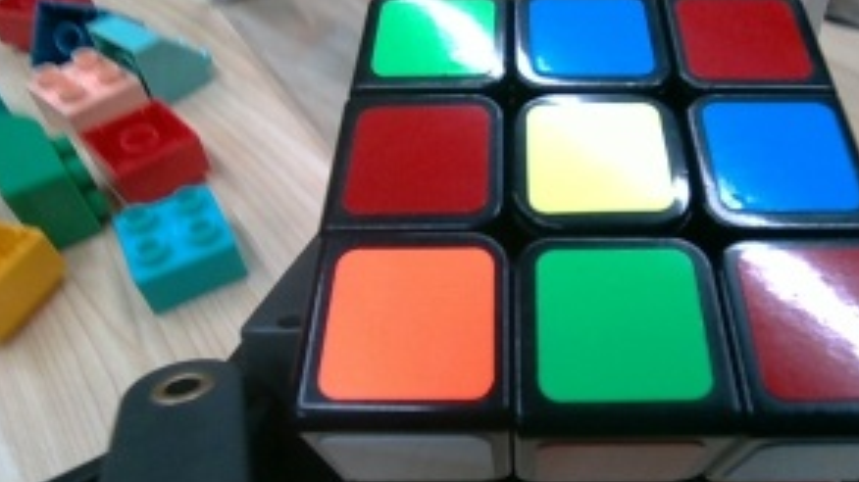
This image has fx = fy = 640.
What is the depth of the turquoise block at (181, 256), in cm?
22.6
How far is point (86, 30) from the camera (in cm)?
28.7
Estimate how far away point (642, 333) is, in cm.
6.1
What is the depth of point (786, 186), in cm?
7.2
